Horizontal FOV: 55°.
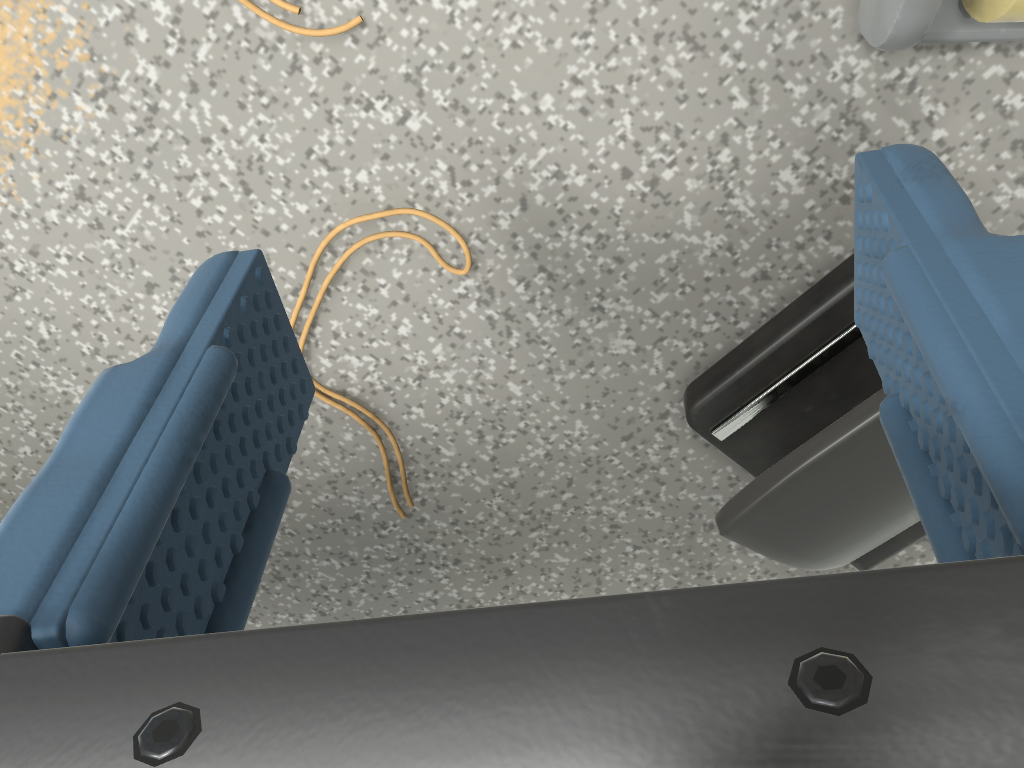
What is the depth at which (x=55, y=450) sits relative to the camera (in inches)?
4.56

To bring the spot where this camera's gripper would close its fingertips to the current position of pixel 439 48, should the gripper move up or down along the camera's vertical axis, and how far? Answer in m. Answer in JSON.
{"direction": "up", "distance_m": 0.089}

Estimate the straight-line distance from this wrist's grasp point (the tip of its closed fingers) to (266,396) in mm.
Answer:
48

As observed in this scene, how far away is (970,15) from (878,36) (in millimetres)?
24

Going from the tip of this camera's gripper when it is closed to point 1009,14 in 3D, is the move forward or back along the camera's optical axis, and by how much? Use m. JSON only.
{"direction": "forward", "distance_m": 0.083}

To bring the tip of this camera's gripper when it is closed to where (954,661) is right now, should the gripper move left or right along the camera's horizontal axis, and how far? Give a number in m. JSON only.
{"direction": "right", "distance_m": 0.019}

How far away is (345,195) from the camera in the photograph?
0.34 meters

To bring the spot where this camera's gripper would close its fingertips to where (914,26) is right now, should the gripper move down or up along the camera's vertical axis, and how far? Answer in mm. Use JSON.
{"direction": "up", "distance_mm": 78}

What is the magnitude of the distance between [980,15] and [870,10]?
3.5 cm

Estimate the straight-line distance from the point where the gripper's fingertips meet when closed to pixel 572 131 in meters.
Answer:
0.18

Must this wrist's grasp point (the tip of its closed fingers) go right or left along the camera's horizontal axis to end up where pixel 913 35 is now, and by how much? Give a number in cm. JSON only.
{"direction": "right", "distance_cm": 10.0}

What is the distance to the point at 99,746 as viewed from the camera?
0.217 feet

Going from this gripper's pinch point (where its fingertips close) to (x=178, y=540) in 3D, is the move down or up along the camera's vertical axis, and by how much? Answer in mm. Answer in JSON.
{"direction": "down", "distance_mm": 34}

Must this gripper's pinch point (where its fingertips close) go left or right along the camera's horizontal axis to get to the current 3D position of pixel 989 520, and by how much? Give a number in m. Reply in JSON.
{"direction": "right", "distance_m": 0.040}

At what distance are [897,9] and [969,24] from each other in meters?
0.03

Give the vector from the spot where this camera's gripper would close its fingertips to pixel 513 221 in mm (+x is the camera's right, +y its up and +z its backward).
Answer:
(-7, 40, -188)

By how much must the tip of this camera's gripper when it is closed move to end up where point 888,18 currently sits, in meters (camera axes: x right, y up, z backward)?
(0.093, 0.082, -0.109)

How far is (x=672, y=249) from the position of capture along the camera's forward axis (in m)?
0.34

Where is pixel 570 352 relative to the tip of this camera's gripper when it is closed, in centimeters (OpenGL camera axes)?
(1.5, -0.4, -21.9)

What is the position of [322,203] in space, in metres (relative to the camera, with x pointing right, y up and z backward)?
(-0.066, 0.063, -0.340)
